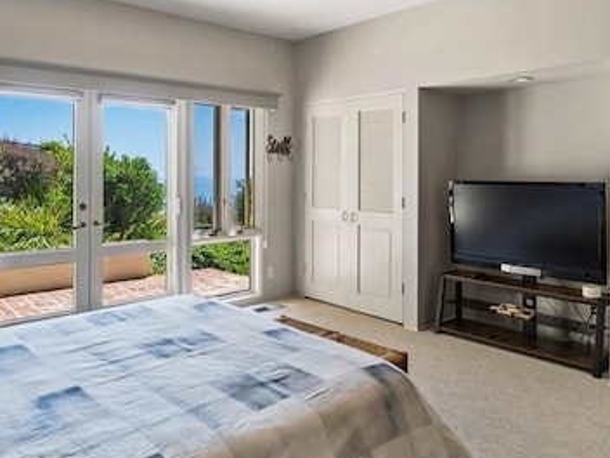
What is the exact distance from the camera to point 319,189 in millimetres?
5147

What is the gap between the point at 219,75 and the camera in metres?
4.50

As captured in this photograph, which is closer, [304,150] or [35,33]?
[35,33]

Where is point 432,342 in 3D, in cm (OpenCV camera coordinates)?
(95, 86, 419)

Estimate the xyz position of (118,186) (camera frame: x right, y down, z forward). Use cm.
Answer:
(-155, -35, 398)

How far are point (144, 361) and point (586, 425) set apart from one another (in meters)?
2.35

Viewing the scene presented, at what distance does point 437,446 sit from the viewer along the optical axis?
189 centimetres

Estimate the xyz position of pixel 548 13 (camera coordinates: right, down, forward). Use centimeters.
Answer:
(161, -147, 355)

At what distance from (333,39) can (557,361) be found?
3235mm

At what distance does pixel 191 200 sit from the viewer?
440cm

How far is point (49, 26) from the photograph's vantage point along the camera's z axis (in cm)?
337

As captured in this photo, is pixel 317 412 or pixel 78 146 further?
pixel 78 146

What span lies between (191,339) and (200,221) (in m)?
2.49

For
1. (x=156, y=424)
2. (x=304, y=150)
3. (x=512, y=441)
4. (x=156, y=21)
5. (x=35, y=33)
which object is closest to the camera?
(x=156, y=424)

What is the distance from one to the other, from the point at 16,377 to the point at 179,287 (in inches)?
105

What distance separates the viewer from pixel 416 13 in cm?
420

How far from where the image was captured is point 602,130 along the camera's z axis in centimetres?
396

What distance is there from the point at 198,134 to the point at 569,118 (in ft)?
9.82

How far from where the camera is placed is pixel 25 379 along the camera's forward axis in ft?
5.64

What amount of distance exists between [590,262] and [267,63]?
10.4ft

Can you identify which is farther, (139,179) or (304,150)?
(304,150)

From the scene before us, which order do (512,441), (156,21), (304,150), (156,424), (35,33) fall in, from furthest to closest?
1. (304,150)
2. (156,21)
3. (35,33)
4. (512,441)
5. (156,424)

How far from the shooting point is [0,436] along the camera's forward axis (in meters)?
1.35
